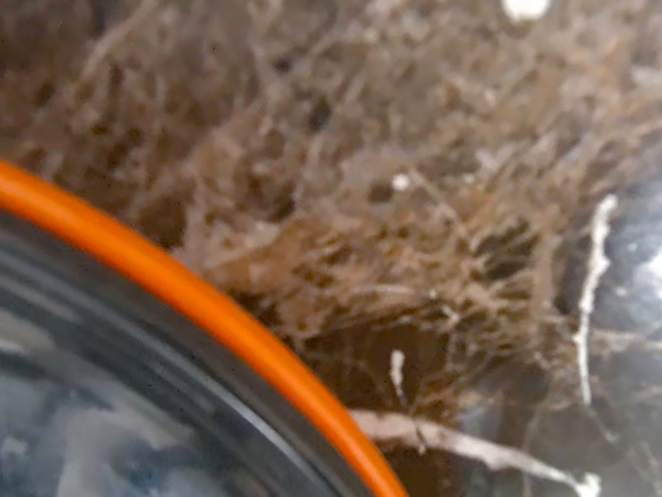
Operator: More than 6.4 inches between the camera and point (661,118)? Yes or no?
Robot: no
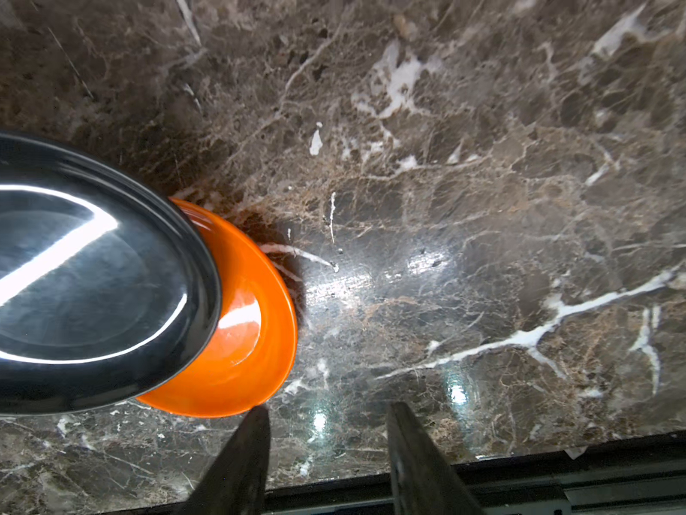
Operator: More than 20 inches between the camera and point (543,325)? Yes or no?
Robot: no
